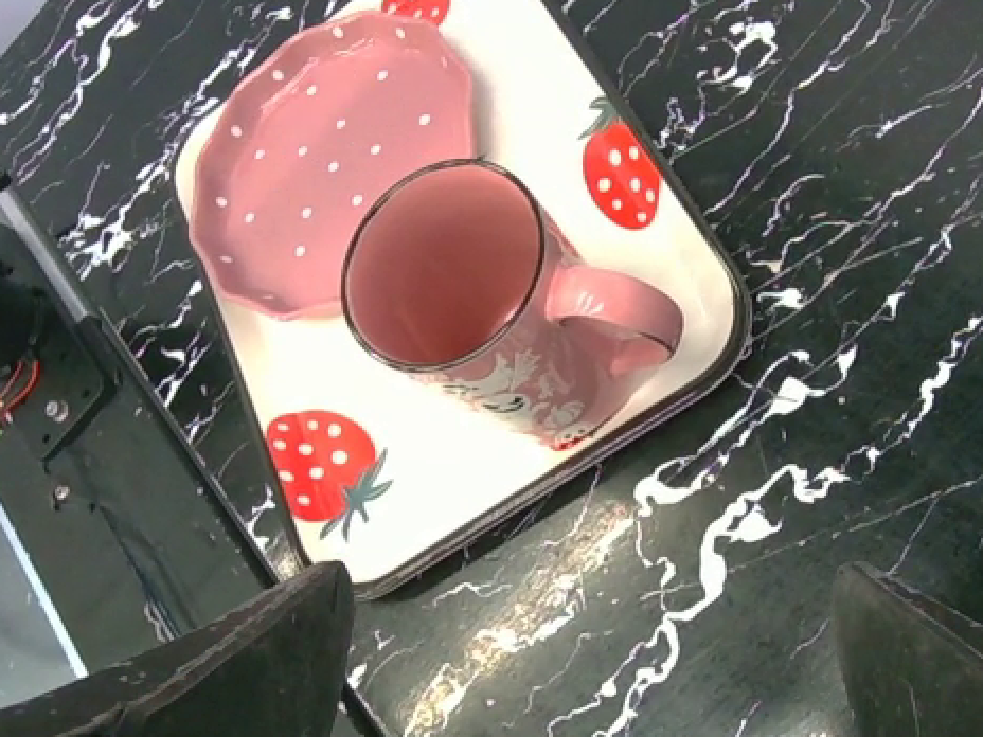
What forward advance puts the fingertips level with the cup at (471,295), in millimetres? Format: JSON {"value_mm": 212}
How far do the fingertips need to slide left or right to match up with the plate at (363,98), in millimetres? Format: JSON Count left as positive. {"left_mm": 138}
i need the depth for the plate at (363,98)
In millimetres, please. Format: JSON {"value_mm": 494}
